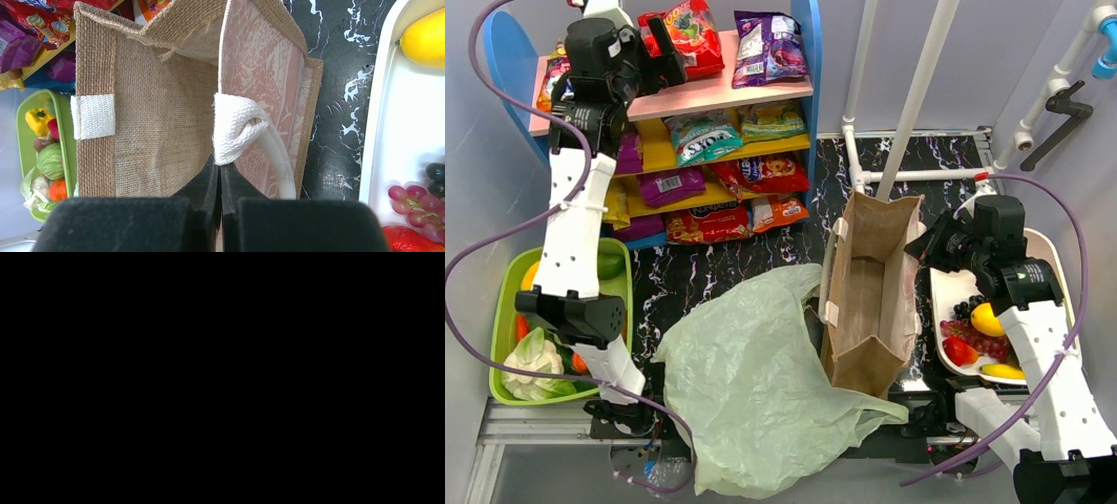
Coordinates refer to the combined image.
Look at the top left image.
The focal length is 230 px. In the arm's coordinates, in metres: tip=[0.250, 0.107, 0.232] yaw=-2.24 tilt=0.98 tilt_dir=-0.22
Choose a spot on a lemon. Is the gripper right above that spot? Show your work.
Lemon: pixel (425, 37)
Going straight down, the gripper lands at: (301, 137)
Error right in the picture: about 0.131 m
Error up in the picture: about 0.107 m
Picture right, in the arm's axes = (cos(yaw), sin(yaw)) = (cos(-2.24), sin(-2.24)) = (-0.620, -0.784)
Picture up, in the arm's axes = (-sin(yaw), cos(yaw)) = (0.784, -0.620)
Move = error right * picture right + error up * picture up = 0.131 * (-0.620, -0.784) + 0.107 * (0.784, -0.620) = (0.003, -0.169) m
New position = tip + move = (0.250, 0.107) + (0.003, -0.169) = (0.253, -0.062) m
Distance to move = sqrt(0.003^2 + (-0.169)^2) = 0.169 m
Lined up (within 0.02 m)? 0.169 >= 0.02, so no
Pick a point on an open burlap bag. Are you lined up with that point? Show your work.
Open burlap bag: pixel (158, 116)
Going straight down, the gripper lands at: (301, 137)
Error right in the picture: about -0.070 m
Error up in the picture: about 0.029 m
Picture right, in the arm's axes = (cos(yaw), sin(yaw)) = (cos(-2.24), sin(-2.24)) = (-0.620, -0.784)
Picture up, in the arm's axes = (-sin(yaw), cos(yaw)) = (0.784, -0.620)
Move = error right * picture right + error up * picture up = -0.070 * (-0.620, -0.784) + 0.029 * (0.784, -0.620) = (0.066, 0.037) m
New position = tip + move = (0.250, 0.107) + (0.066, 0.037) = (0.316, 0.144) m
Distance to move = sqrt(0.066^2 + 0.037^2) = 0.076 m
Lined up (within 0.02 m)? 0.076 >= 0.02, so no
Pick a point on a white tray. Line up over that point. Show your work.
White tray: pixel (399, 120)
Going straight down, the gripper lands at: (301, 137)
Error right in the picture: about 0.116 m
Error up in the picture: about 0.024 m
Picture right, in the arm's axes = (cos(yaw), sin(yaw)) = (cos(-2.24), sin(-2.24)) = (-0.620, -0.784)
Picture up, in the arm's axes = (-sin(yaw), cos(yaw)) = (0.784, -0.620)
Move = error right * picture right + error up * picture up = 0.116 * (-0.620, -0.784) + 0.024 * (0.784, -0.620) = (-0.053, -0.106) m
New position = tip + move = (0.250, 0.107) + (-0.053, -0.106) = (0.197, 0.001) m
Distance to move = sqrt((-0.053)^2 + (-0.106)^2) = 0.119 m
Lined up before the move (within 0.02 m)? 0.119 >= 0.02, so no
